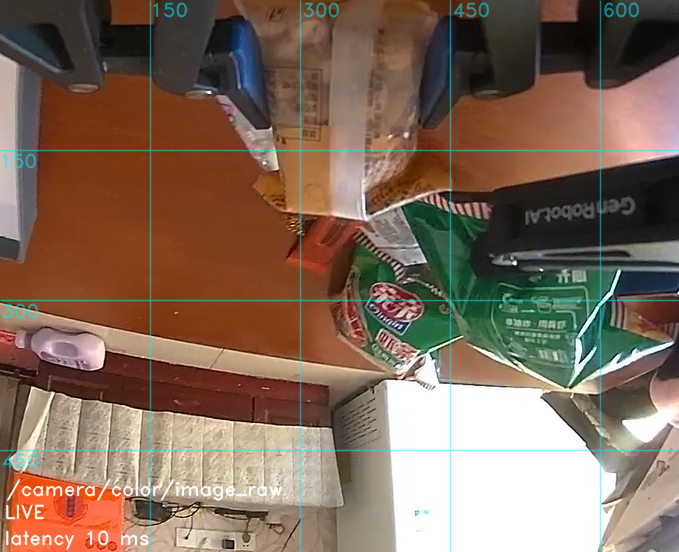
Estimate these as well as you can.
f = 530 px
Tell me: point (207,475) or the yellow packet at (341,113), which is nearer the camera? The yellow packet at (341,113).
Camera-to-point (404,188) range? 13.9cm.
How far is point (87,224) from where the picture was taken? 35.8cm.
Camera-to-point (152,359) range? 192.1cm.
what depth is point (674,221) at 10.7cm.
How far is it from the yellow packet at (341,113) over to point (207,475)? 190.4cm.
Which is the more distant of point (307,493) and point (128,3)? Point (307,493).
